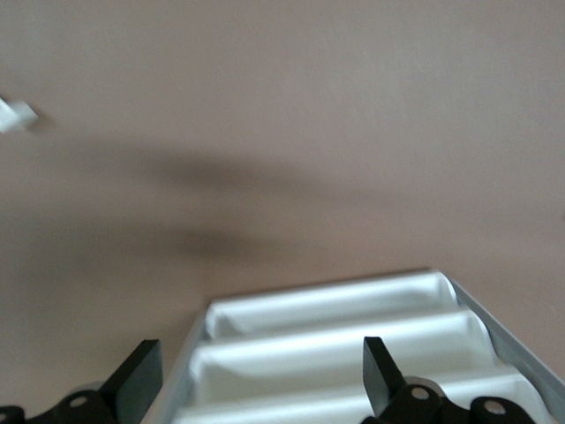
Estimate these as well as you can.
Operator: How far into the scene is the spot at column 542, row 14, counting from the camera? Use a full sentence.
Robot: Along the camera's viewing axis, the spot at column 542, row 14 is 12.2 in out.
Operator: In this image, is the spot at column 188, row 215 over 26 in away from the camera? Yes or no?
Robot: No.
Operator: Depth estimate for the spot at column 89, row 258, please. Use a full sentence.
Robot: The distance from the camera to the spot at column 89, row 258 is 14.6 in.
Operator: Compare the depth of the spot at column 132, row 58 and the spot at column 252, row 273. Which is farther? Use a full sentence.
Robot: Of the spot at column 132, row 58 and the spot at column 252, row 273, the more distant from the viewpoint is the spot at column 252, row 273.
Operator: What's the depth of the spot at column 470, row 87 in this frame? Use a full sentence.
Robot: Looking through the camera, the spot at column 470, row 87 is about 12.9 in away.
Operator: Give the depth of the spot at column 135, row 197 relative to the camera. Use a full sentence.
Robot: From the viewpoint of this photo, the spot at column 135, row 197 is 13.9 in away.
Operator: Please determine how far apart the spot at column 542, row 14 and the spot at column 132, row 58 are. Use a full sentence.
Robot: The actual distance between the spot at column 542, row 14 and the spot at column 132, row 58 is close to 14.9 in.
